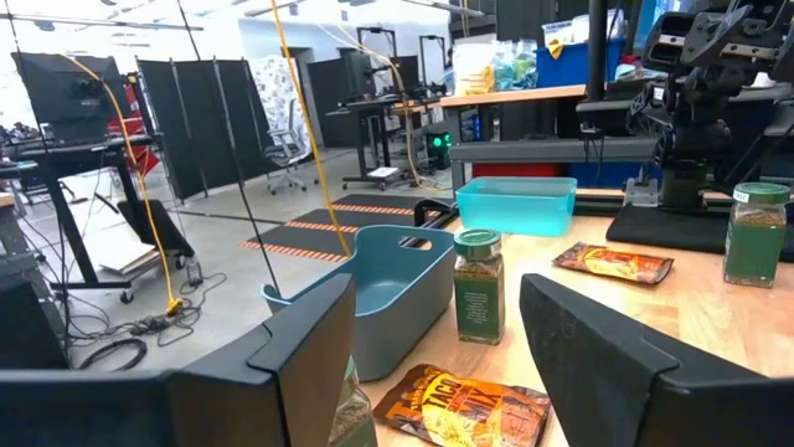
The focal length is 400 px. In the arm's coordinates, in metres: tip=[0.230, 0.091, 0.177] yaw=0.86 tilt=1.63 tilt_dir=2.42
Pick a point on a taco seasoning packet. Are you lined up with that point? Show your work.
Taco seasoning packet: pixel (459, 411)
Spot straight below the gripper: below the image
Offset right in the image ≈ 0.015 m
Offset up in the image ≈ 0.149 m
Image right, in the arm's axes = (cos(yaw), sin(yaw)) = (cos(0.86), sin(0.86)) = (0.652, 0.758)
Image up, in the arm's axes = (-sin(yaw), cos(yaw)) = (-0.758, 0.652)
Move = offset right * image right + offset up * image up = 0.015 * (0.652, 0.758) + 0.149 * (-0.758, 0.652) = (-0.103, 0.109) m
Target = tip + move = (0.230, 0.091) + (-0.103, 0.109) = (0.127, 0.200) m
Distance to move = sqrt((-0.103)^2 + 0.109^2) = 0.150 m
Lined up (within 0.02 m)? 0.150 >= 0.02, so no
